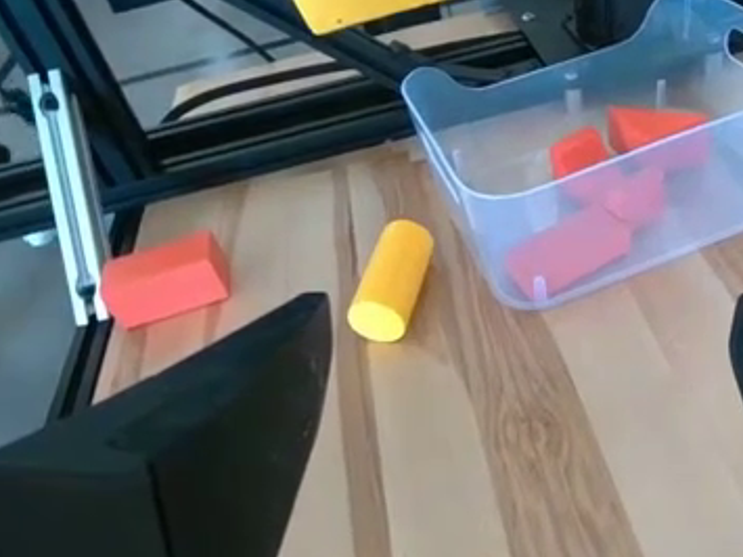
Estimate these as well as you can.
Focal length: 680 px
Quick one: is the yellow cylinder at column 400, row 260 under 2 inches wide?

Yes.

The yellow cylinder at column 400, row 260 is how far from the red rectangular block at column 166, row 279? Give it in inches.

5 inches.

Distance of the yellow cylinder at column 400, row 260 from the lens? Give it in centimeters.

35 centimeters.

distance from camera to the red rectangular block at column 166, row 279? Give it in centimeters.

37 centimeters.

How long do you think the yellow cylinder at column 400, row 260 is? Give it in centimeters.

7 centimeters.

